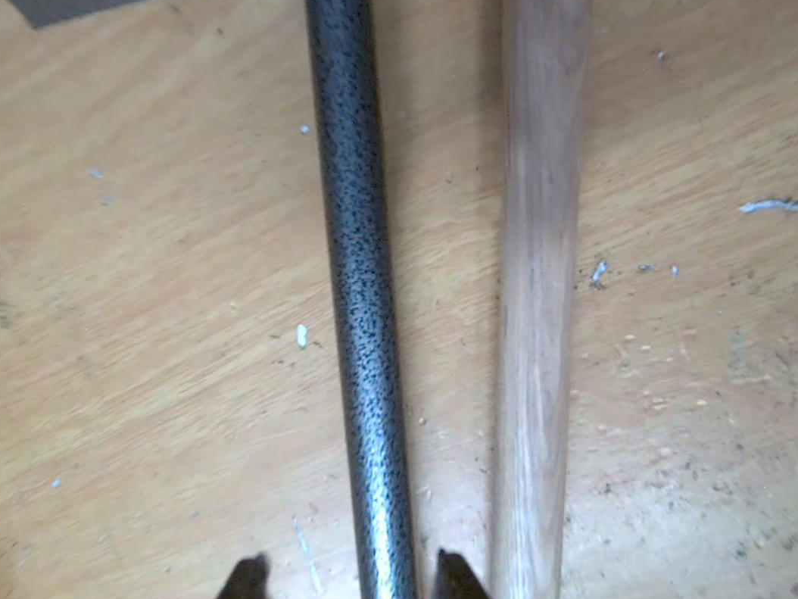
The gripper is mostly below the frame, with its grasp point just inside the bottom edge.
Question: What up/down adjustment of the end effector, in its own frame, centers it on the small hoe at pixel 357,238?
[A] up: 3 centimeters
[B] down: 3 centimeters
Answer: A

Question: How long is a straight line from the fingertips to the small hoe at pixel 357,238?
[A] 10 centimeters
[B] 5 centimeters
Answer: A

